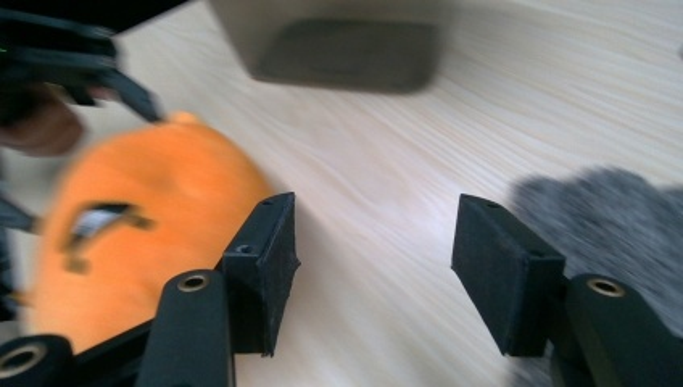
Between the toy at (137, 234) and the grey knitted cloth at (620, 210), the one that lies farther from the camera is the grey knitted cloth.
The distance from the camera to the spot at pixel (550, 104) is 27.5 cm.
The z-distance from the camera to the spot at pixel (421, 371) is 17.7 cm.
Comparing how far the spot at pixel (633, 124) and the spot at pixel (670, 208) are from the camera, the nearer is the spot at pixel (670, 208).
